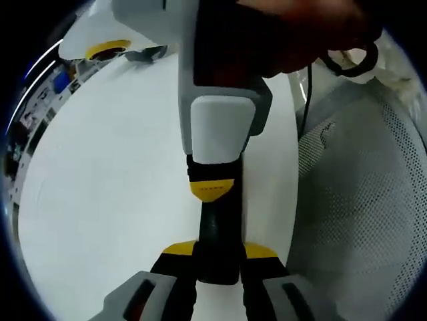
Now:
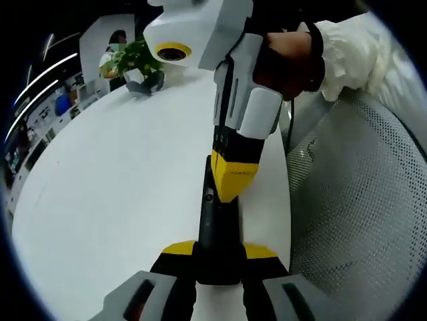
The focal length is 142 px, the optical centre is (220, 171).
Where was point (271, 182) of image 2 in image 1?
[280, 173]
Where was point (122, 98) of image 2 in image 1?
[121, 68]
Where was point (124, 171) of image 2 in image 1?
[121, 154]
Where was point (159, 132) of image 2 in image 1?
[159, 107]
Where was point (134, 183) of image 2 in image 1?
[132, 169]
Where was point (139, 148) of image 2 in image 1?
[137, 126]
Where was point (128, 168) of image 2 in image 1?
[126, 151]
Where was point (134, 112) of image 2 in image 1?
[133, 83]
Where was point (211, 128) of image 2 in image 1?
hidden
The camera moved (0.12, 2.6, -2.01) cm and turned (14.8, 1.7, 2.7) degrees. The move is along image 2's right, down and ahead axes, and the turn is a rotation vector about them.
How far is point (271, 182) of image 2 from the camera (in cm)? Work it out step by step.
Match in image 1: (280, 173)
Lens distortion: too large to triangulate
Estimated depth ≈ 17.5 cm
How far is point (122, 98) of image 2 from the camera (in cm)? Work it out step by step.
Match in image 1: (121, 68)
Lens distortion: too large to triangulate
Estimated depth ≈ 48.0 cm
